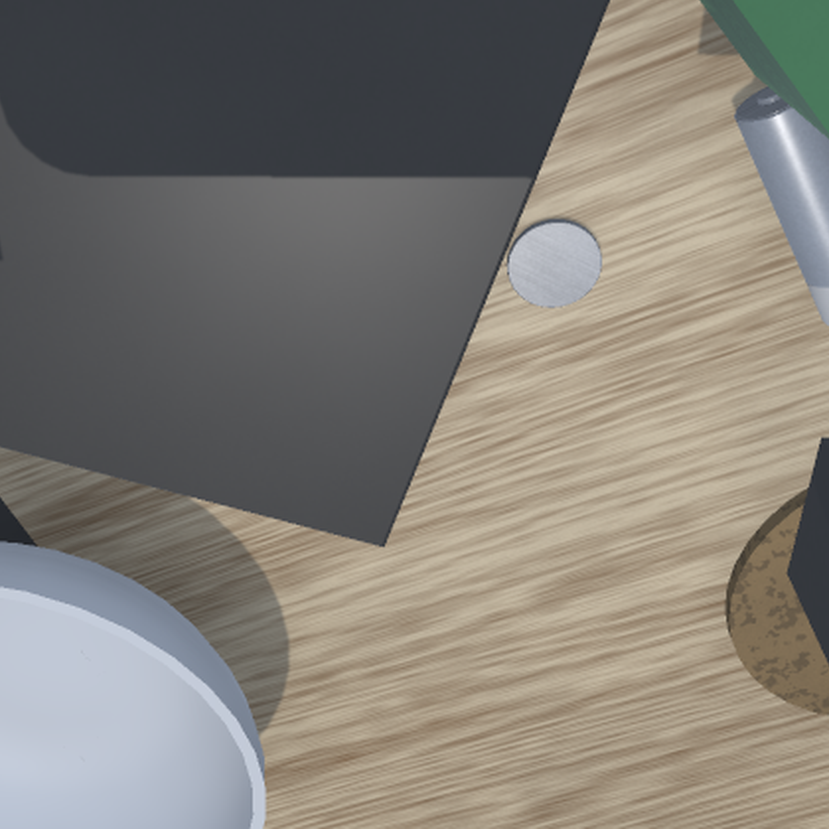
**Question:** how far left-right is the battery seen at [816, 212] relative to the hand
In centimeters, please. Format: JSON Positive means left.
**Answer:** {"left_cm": -8.5}

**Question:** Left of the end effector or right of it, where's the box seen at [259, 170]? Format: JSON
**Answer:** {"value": "left"}

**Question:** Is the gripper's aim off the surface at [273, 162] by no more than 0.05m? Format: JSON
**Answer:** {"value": true}

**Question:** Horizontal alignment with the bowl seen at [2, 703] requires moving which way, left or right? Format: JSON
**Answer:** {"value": "left"}

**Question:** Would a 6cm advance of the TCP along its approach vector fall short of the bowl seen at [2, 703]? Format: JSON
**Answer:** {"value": true}

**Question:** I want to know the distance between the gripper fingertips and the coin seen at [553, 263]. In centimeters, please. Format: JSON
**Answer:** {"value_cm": 11.6}

